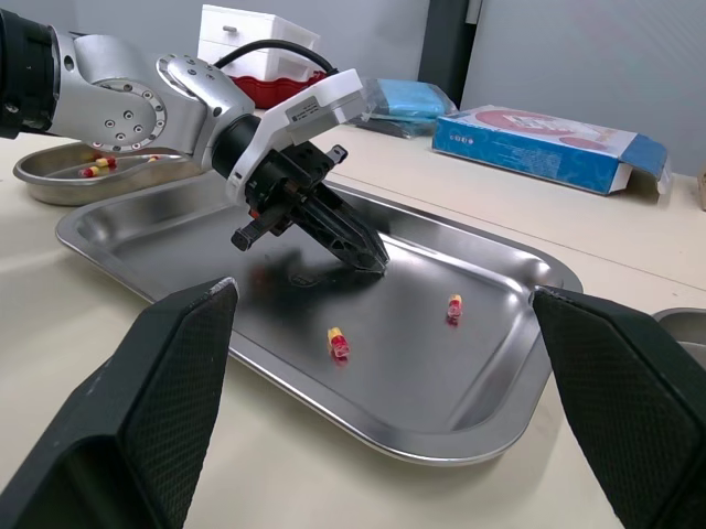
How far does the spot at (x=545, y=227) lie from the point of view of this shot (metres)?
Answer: 0.409
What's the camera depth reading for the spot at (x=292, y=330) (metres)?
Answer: 0.244
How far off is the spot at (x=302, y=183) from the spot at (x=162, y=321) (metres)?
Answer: 0.200
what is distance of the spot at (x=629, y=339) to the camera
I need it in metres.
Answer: 0.069
